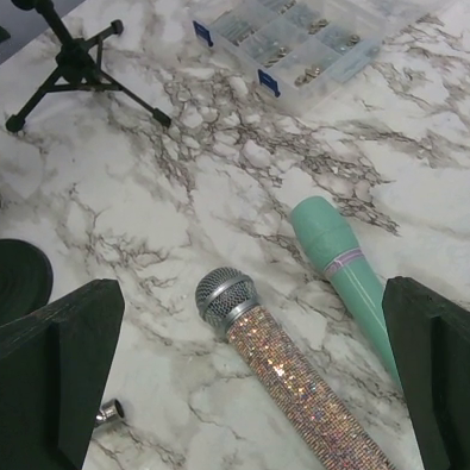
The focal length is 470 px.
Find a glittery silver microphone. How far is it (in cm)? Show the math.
Position in the image: (356, 463)
Edges: (287, 416), (328, 384)
Size in the image = √((328 − 287)² + (416 − 384)²) = 52 px
Physical size ≈ 3.7 cm
Distance = focal length × physical size / size in the image = 470 × 3.7 / 52 = 33.4 cm
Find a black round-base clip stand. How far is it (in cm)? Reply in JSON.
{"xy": [1, 280], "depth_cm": 43.8}
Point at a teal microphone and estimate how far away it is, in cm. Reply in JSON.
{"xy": [327, 238], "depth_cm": 38.3}
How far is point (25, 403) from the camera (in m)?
0.09
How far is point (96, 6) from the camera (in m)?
0.64
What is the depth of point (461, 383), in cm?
9.2
